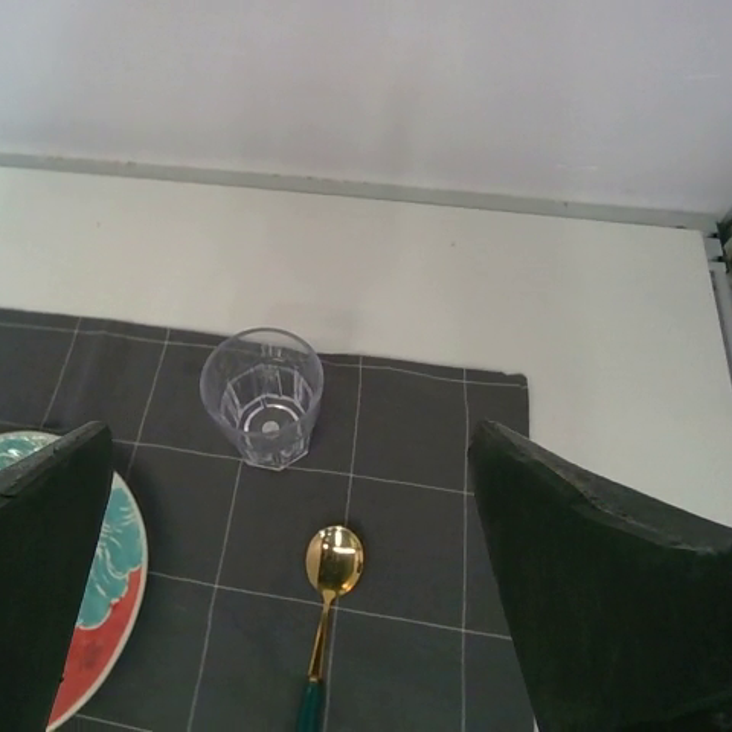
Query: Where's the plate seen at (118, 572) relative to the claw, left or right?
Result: Left for the plate seen at (118, 572).
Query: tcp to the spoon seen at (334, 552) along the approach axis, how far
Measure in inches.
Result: I'd say 3.0 in.
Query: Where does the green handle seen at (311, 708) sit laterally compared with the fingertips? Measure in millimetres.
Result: 11 mm to the right, approximately.
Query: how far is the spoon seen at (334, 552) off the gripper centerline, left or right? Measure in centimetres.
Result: 2.8 cm to the right, roughly.
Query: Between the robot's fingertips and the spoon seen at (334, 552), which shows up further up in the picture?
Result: The robot's fingertips are further up in the picture.
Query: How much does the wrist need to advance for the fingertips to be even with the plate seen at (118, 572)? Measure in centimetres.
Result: About 6.8 cm along the axis.
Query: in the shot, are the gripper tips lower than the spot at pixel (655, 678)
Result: No.
